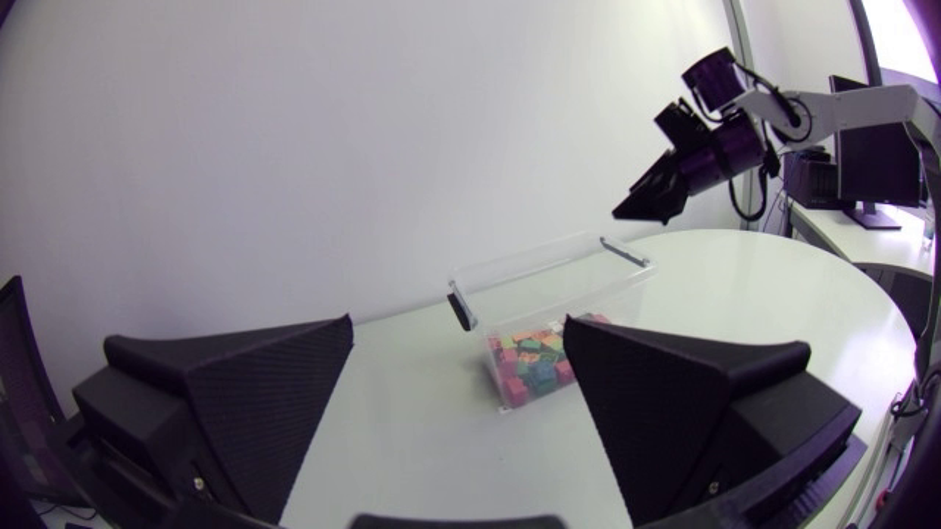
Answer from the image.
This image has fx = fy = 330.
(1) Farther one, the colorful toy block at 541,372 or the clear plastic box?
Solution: The clear plastic box.
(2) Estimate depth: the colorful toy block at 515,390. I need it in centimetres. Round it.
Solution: Approximately 43 cm.
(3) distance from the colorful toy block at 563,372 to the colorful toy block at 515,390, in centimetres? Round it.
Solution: Approximately 8 cm.
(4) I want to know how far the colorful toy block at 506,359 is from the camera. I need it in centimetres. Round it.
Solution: Approximately 41 cm.
